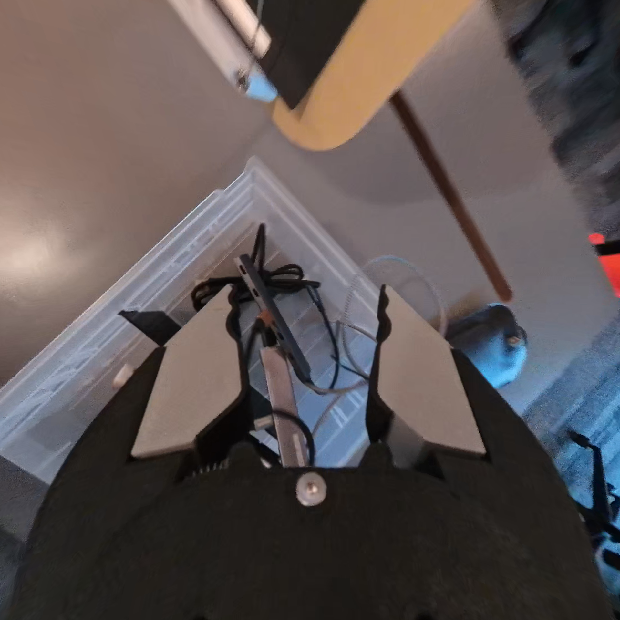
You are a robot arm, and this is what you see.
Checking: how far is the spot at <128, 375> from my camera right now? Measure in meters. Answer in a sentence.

From where the picture was taken, the spot at <128, 375> is about 0.23 meters away.

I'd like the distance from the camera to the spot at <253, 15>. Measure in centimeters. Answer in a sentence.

The spot at <253, 15> appears at a camera distance of 17 centimeters.

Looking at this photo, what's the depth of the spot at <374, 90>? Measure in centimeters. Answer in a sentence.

The estimated depth of the spot at <374, 90> from the camera is 16 centimeters.

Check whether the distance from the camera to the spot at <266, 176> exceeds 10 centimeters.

yes

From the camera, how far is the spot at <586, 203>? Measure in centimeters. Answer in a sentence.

The distance between the lens and the spot at <586, 203> is 135 centimeters.

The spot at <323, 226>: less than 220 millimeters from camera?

no

